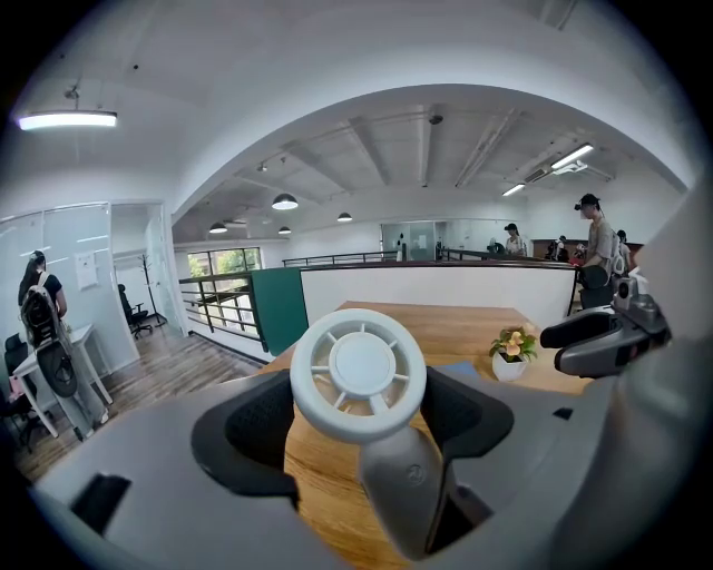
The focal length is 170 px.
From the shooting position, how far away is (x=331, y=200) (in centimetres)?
644.7

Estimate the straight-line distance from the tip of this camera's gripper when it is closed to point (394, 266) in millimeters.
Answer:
880

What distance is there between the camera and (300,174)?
436.3cm

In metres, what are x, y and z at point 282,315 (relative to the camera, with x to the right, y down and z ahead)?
(-0.624, 0.257, 1.353)

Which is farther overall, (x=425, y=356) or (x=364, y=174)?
(x=364, y=174)

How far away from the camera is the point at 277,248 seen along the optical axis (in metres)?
7.245

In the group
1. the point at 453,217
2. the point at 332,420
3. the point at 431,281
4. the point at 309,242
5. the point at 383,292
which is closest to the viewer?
the point at 332,420

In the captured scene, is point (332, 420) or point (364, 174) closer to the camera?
point (332, 420)

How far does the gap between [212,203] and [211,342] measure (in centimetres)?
473.4

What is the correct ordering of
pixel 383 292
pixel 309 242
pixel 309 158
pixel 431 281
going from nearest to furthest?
1. pixel 431 281
2. pixel 383 292
3. pixel 309 158
4. pixel 309 242

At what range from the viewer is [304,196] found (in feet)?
18.538

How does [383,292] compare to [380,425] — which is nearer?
[380,425]

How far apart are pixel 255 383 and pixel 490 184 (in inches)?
295.03

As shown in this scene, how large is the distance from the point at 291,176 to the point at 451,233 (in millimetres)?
5696

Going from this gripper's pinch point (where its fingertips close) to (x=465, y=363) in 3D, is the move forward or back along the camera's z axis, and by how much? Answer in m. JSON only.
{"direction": "forward", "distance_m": 0.286}

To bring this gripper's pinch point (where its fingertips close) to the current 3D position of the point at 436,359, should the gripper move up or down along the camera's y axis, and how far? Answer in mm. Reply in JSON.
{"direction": "down", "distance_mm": 173}

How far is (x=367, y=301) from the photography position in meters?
1.050

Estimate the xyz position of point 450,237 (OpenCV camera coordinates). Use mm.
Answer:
(3440, -1742, 5480)

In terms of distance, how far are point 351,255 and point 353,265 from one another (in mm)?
5680

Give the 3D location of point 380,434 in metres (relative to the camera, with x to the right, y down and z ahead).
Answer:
(0.013, 0.076, 0.068)

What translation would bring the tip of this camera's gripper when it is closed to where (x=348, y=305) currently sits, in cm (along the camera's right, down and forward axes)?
(-5.3, 6.7, 89.1)

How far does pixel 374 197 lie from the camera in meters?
5.921

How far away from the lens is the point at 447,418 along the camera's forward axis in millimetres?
71

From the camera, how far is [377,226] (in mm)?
6187

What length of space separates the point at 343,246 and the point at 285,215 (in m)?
3.017

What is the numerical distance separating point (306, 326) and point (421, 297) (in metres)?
0.867

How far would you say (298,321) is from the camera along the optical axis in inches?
50.80
